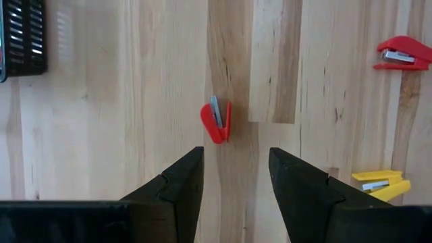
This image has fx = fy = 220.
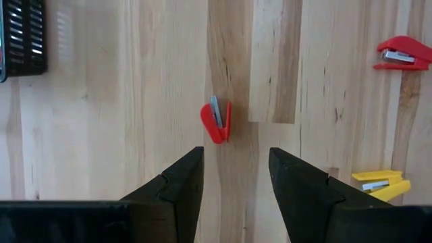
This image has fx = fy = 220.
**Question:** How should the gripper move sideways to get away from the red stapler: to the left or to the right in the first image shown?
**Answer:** left

